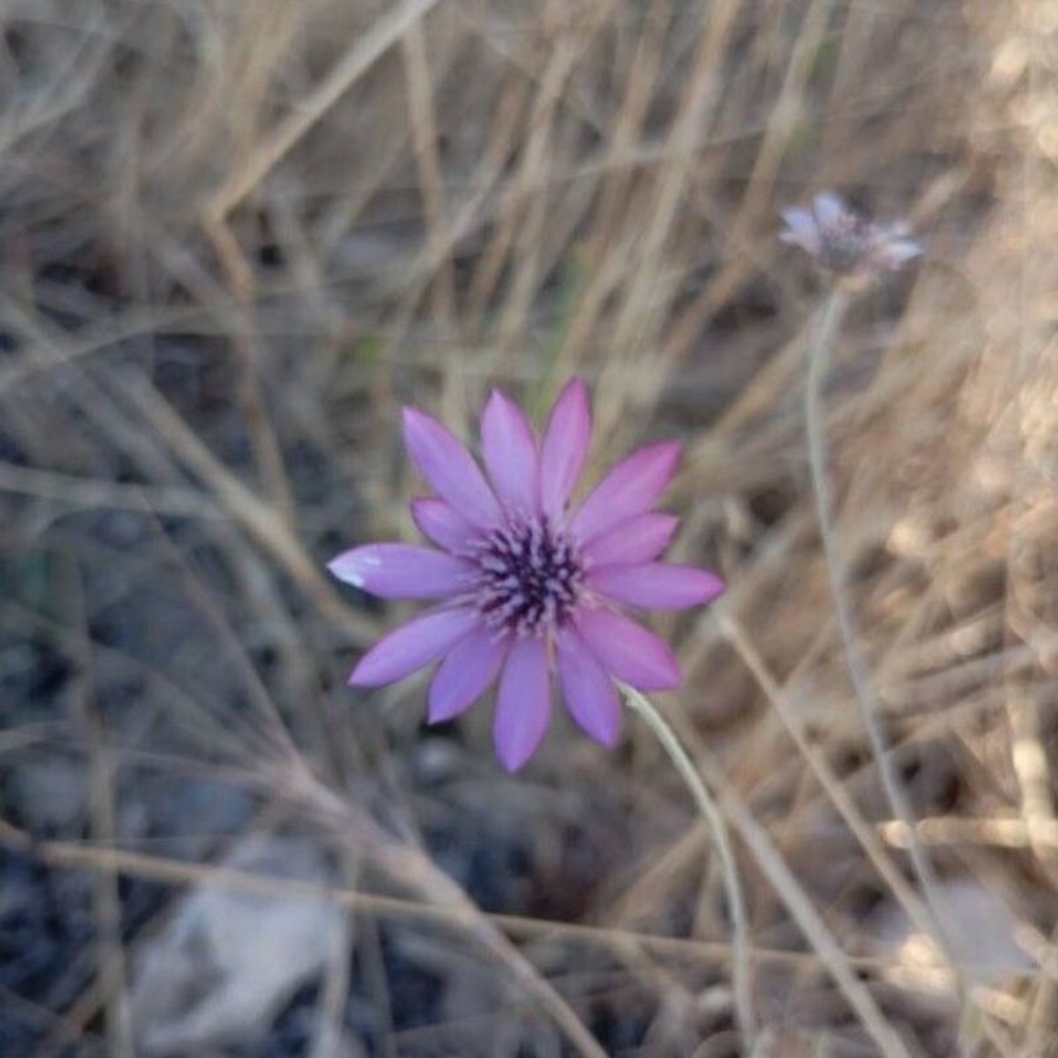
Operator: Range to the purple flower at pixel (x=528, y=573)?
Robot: Approximately 25.0 cm
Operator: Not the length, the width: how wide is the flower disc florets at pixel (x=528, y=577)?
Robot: Approximately 1.2 cm
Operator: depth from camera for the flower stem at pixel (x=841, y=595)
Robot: Approximately 24.3 cm
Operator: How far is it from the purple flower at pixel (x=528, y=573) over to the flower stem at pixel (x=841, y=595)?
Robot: Approximately 3.6 cm
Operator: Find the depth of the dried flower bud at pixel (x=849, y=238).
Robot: Approximately 26.1 cm
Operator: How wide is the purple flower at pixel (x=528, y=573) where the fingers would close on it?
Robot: Approximately 4.3 cm
